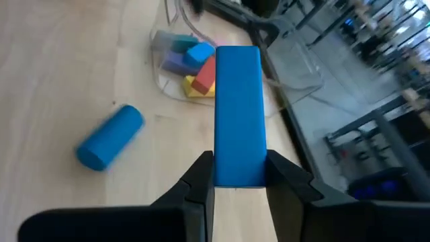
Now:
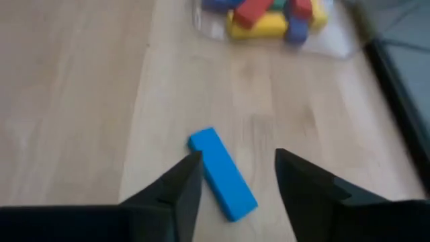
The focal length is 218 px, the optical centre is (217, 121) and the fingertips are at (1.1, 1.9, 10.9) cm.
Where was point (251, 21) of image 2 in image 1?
[207, 88]
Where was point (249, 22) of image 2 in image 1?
[205, 89]
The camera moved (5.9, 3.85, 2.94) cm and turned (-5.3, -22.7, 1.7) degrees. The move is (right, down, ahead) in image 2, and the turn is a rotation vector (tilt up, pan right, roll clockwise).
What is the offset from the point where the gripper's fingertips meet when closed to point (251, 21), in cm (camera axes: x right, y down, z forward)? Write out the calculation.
Same point in image 1: (207, 88)
Lens distortion: small
With the camera's turn undone = (207, 88) rotated by (5.3, 22.7, -1.7) degrees = (296, 63)
Disparity in x = 296 − 251 = 45 px
Pixels from centre = 296 − 217 = 79 px
Depth = (focal length × move right − pixels from centre × move ahead) / disparity = (218 × 5.9 − 79 × 2.94) / 45 = (1286.2 − 232.26) / 45 = 1053.94 / 45 = 23.4 cm
Right of the camera ≈ 3.7 cm
Down from the camera ≈ -10.9 cm
Offset = (right, down, depth) − fingertips = (3.7, -10.9, 23.4) − (1.1, 1.9, 10.9) = (2.6, -12.8, 12.5) cm
Between the fingers? no
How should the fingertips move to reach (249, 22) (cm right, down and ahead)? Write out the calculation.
Same point in image 1: (205, 89)
Lens distortion: small
With the camera's turn undone = (205, 89) rotated by (5.3, 22.7, -1.7) degrees = (294, 64)
Disparity in x = 294 − 249 = 45 px
Pixels from centre = 294 − 217 = 77 px
Depth = (focal length × move right − pixels from centre × move ahead) / disparity = (218 × 5.9 − 77 × 2.94) / 45 = (1286.2 − 226.38) / 45 = 1059.82 / 45 = 23.6 cm
Right of the camera = (x − centre x) × depth / focal length = (249 − 217) × 23.6 / 218 = 3.5 cm
Down from the camera = (y − centre y) × depth / focal length = (22 − 121) × 23.6 / 218 = -10.7 cm
Offset = (right, down, depth) − fingertips = (3.5, -10.7, 23.6) − (1.1, 1.9, 10.9) = (2.4, -12.6, 12.7) cm
Between the fingers? no
